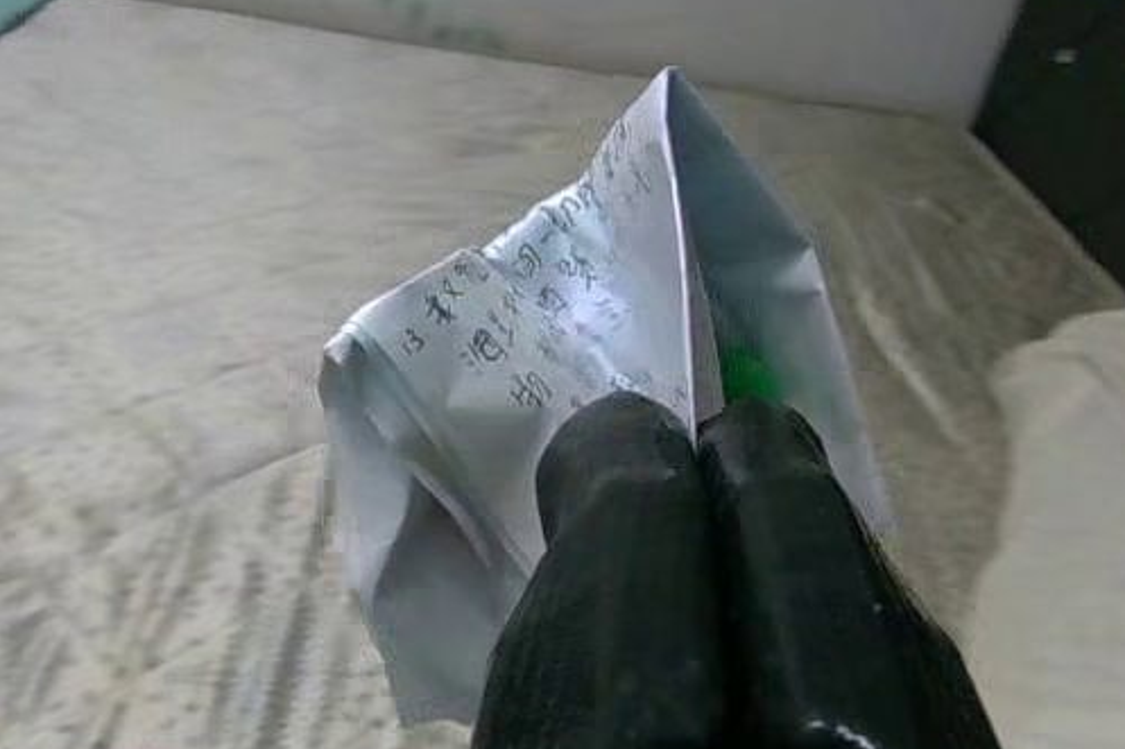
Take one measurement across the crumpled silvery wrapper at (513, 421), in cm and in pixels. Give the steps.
Actual span ≈ 8.0 cm
Endpoints: (336, 505), (819, 277)
Span in the image = √((819 - 336)² + (505 - 277)²) = 534 px
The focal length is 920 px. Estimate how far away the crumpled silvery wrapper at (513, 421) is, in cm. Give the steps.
Depth = focal length × actual span / span in the image = 920 × 8.0 / 534 = 13.8 cm
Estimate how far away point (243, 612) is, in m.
0.482
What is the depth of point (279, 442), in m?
0.587
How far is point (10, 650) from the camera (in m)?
0.444
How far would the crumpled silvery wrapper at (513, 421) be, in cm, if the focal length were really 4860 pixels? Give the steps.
Depth = focal length × actual span / span in the image = 4860 × 8.0 / 534 = 72.8 cm
